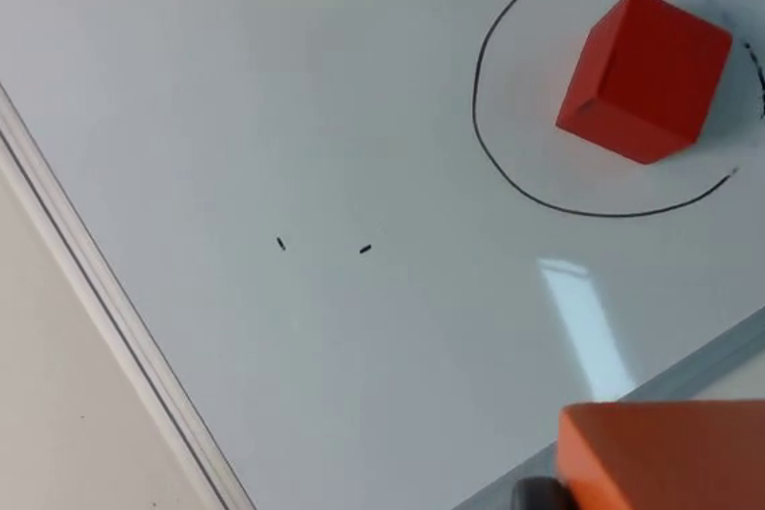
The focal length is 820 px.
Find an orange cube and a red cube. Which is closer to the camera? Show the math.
Orange cube: pixel (720, 505), depth ≈ 8.7 cm
Red cube: pixel (651, 62), depth ≈ 34.5 cm
Compare the depths: 8.7 < 34.5
Closer to the camera: orange cube
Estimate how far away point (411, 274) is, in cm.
38.1
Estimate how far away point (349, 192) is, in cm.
37.8
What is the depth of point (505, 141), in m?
0.390
